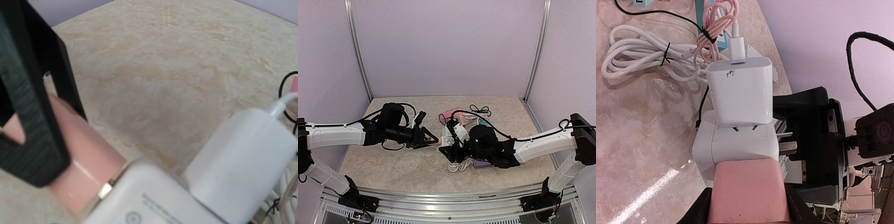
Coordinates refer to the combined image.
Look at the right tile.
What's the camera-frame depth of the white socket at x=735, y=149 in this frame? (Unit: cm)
10.3 cm
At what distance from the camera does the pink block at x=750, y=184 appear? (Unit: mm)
81 mm
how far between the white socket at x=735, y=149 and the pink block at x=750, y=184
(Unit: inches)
1.1 in
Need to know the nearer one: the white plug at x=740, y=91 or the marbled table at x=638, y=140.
the white plug
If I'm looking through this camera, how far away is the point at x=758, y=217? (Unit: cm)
6.4 cm
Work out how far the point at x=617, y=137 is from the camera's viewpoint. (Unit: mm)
162 mm
